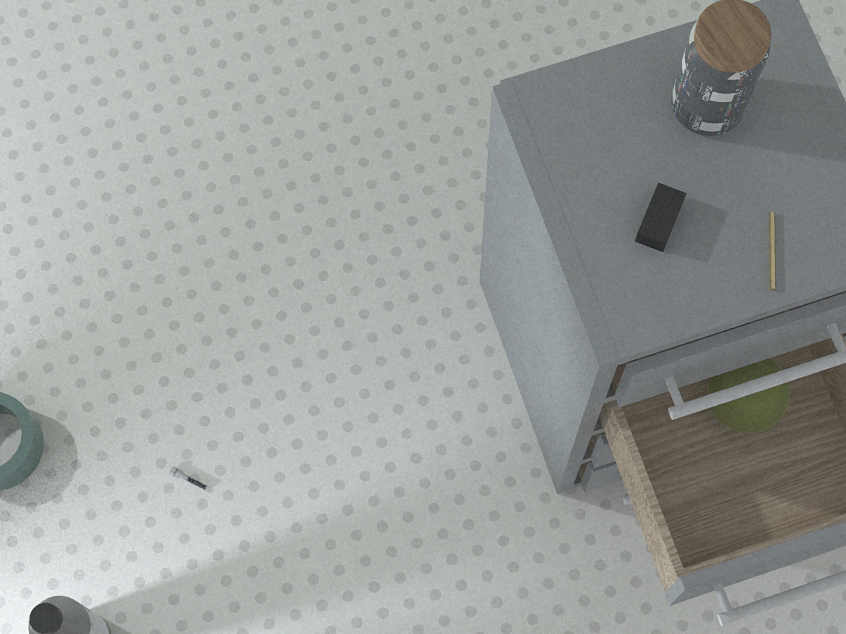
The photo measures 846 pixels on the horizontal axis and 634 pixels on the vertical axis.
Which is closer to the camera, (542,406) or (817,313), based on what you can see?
(817,313)

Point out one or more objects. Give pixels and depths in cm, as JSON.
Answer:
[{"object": "bottle", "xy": [65, 618], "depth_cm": 157.7}, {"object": "jar", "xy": [721, 67], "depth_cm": 123.4}]

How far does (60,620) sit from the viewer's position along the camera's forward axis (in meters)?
1.56

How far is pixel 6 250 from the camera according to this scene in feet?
6.13

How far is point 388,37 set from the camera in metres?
1.95

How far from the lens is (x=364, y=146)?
6.249 ft

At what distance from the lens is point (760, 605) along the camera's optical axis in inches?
55.63

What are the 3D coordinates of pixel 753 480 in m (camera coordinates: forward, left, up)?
(1.504, -0.313, -0.154)

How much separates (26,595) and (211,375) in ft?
1.04

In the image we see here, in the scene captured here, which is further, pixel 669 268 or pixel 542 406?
pixel 542 406

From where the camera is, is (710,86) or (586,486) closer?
(710,86)

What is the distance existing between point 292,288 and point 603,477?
42.7cm

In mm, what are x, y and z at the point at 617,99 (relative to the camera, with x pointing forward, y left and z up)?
(1363, -167, 187)

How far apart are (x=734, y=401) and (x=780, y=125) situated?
0.870ft

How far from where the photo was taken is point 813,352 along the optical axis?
1.54m

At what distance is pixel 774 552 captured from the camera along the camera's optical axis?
4.536 feet

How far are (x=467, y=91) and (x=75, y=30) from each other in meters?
0.49

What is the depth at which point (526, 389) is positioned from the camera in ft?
5.73
